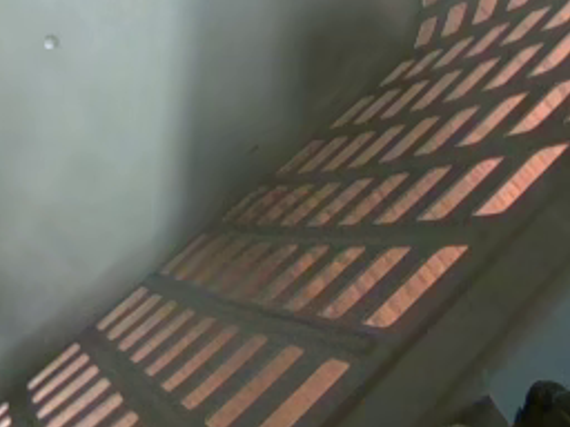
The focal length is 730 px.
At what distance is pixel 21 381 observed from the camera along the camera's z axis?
0.32 meters

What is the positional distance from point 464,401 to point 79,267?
10.02 inches

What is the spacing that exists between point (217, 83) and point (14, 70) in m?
0.10

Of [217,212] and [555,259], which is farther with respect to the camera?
[217,212]

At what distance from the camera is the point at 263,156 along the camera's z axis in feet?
1.22

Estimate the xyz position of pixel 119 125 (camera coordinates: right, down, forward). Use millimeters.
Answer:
(-82, -43, 347)

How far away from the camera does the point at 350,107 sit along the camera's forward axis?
385mm

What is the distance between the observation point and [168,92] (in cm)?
35.7

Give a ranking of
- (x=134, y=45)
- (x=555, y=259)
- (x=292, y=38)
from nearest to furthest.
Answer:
(x=555, y=259)
(x=134, y=45)
(x=292, y=38)

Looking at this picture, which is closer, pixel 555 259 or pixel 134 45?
pixel 555 259

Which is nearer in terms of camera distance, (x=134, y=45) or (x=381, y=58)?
(x=134, y=45)

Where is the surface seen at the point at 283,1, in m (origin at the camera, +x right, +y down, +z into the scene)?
(-0.001, -0.114, 0.381)

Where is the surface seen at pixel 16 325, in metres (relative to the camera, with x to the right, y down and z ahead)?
(-0.122, 0.051, 0.323)

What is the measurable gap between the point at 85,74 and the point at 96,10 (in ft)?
0.11

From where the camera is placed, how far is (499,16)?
1.059 ft

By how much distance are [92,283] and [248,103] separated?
0.12 meters

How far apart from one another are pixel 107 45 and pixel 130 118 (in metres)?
0.04

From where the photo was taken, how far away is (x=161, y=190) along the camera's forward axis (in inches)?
13.86

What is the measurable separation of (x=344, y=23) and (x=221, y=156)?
102 mm

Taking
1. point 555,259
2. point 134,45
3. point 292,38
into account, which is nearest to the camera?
point 555,259

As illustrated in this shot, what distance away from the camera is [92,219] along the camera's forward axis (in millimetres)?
339

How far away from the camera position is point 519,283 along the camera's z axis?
12.8 centimetres

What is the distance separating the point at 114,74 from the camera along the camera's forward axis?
348 millimetres
